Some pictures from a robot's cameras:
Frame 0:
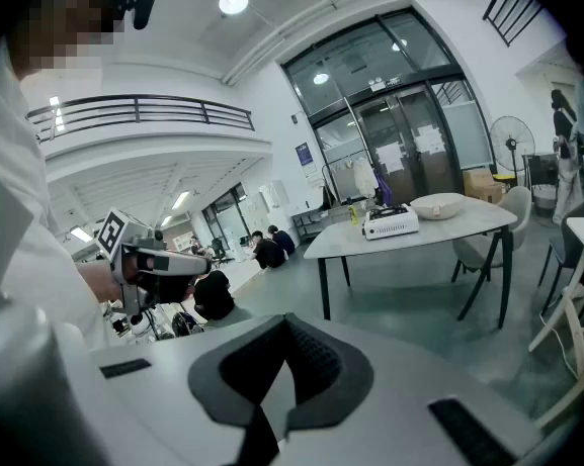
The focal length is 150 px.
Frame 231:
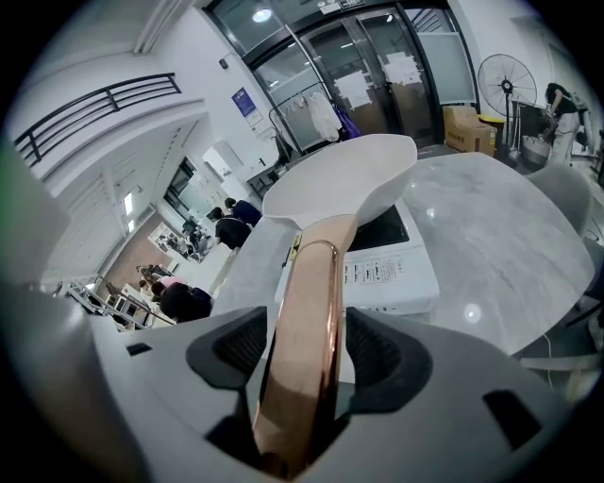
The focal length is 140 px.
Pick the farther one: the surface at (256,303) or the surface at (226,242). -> The surface at (226,242).
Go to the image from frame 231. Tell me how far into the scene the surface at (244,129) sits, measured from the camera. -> 2.09 metres.
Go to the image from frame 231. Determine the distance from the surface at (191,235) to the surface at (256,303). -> 5.23 metres.
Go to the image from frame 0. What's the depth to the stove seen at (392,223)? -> 0.67 metres.
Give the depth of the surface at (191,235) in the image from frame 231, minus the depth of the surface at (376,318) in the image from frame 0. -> 3.02 metres.
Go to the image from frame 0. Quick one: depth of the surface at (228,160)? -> 3.52 metres.
